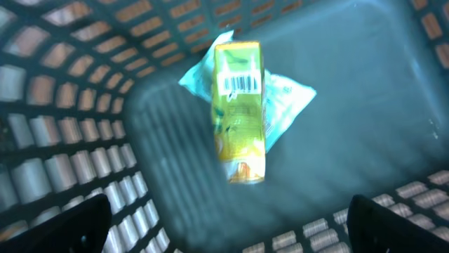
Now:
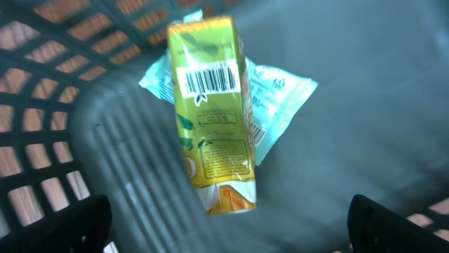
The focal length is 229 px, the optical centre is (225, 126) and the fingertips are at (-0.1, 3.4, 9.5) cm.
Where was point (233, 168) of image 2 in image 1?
[250, 148]
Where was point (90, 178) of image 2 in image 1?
[135, 151]
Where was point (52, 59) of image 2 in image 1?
[125, 60]
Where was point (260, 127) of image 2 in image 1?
[270, 123]
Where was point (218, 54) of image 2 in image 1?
[247, 65]
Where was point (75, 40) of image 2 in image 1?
[143, 48]
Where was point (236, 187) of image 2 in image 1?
[250, 165]
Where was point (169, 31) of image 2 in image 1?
[215, 48]
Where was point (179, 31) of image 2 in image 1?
[222, 48]
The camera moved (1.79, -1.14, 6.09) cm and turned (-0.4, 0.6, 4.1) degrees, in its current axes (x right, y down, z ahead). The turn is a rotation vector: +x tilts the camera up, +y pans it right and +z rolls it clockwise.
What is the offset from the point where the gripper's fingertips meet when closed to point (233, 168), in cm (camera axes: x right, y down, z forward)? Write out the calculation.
Same point in image 1: (250, 148)
Lens distortion: small
With the camera's turn undone = (250, 148) rotated by (0.4, -0.6, -4.1) degrees = (249, 145)
Shift in y = 145 - 168 = -23 px
Pixels from centre = 145 - 126 = 19 px
Depth = (focal length × move down - pixels from centre × move ahead) / shift = (229 × (-1.14) - 19 × 6.09) / (-23) = (-261.06 - 115.71) / (-23) = -376.77 / (-23) = 16.4 cm
Right of the camera = (x - centre x) × depth / focal length = (233 - 225) × 16.4 / 229 = 0.6 cm
Down from the camera = (y - centre y) × depth / focal length = (168 - 126) × 16.4 / 229 = 3.0 cm
Offset = (right, down, depth) - fingertips = (0.6, 3.0, 16.4) - (-0.1, 3.4, 9.5) = (0.7, -0.4, 6.9) cm
Between the fingers? no
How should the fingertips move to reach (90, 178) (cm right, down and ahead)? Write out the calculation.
Same point in image 1: (135, 151)
Lens distortion: small
With the camera's turn undone = (135, 151) rotated by (0.4, -0.6, -4.1) degrees = (134, 156)
Shift in x = 134 - 90 = 44 px
Pixels from centre = 134 - 225 = -91 px
Depth = (focal length × move right - pixels from centre × move ahead) / shift = (229 × 1.79 - (-91) × 6.09) / 44 = (409.91 - (-554.19)) / 44 = 964.1 / 44 = 21.9 cm
Right of the camera = (x - centre x) × depth / focal length = (90 - 225) × 21.9 / 229 = -12.9 cm
Down from the camera = (y - centre y) × depth / focal length = (178 - 126) × 21.9 / 229 = 5.0 cm
Offset = (right, down, depth) - fingertips = (-12.9, 5.0, 21.9) - (-0.1, 3.4, 9.5) = (-12.8, 1.6, 12.4) cm
Between the fingers? no
